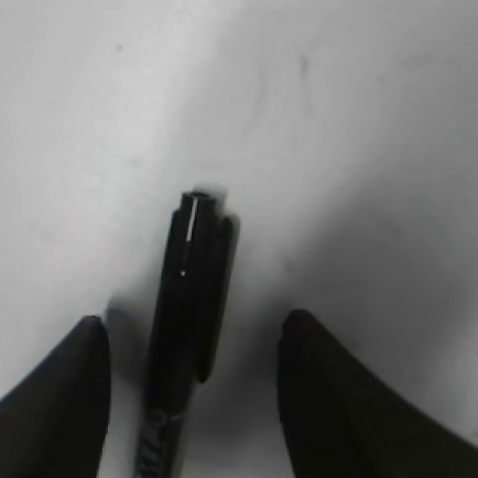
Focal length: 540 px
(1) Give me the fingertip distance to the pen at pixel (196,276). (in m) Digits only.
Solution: 0.026
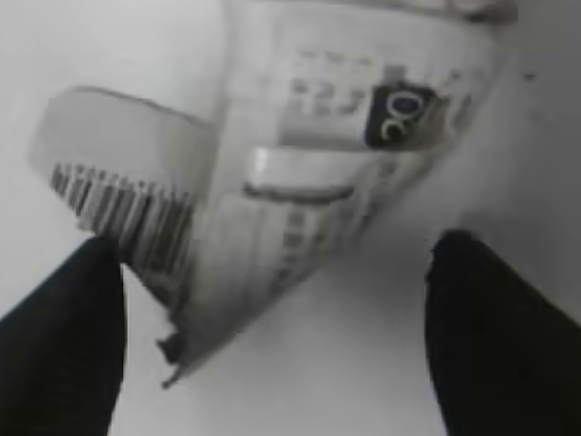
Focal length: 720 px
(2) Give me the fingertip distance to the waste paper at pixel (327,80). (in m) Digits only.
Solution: 0.037
